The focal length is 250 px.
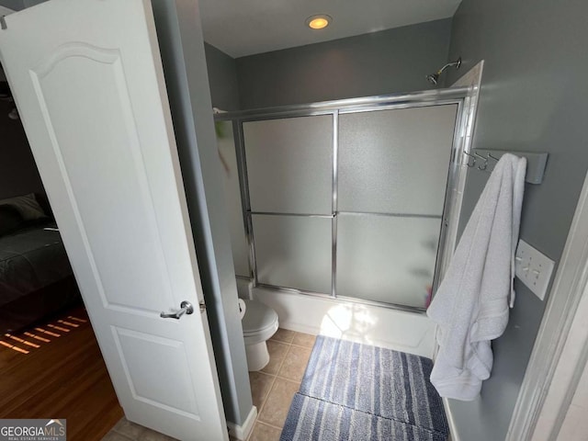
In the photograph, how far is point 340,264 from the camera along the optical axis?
80.0 inches

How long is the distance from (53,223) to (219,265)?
11.4 feet

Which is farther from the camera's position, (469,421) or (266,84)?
(266,84)

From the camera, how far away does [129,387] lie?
1.35 metres

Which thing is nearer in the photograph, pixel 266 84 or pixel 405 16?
pixel 405 16

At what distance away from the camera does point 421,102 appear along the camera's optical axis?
1501 mm

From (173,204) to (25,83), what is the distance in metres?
0.73

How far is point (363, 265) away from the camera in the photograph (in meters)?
1.98

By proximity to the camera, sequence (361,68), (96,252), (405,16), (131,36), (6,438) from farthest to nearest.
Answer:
(361,68) > (405,16) > (6,438) > (96,252) > (131,36)

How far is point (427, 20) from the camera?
1761 mm

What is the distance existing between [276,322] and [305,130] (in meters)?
1.42

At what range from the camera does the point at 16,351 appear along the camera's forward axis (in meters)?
2.02

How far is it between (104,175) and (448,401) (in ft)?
6.94

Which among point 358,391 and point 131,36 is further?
point 358,391

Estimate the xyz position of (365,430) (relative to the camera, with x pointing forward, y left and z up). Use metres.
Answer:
(1.40, -0.41, -1.20)

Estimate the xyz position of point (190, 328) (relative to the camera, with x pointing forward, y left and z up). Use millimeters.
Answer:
(1028, 432, -451)

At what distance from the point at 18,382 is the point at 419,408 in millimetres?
2737

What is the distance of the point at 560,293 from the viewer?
62 centimetres

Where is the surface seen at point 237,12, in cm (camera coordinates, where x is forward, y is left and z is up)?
(156, 36, 132)

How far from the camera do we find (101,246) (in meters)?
1.05

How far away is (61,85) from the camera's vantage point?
33.7 inches

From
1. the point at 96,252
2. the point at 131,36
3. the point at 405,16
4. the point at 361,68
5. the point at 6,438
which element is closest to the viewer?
the point at 131,36

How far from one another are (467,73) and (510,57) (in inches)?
20.6
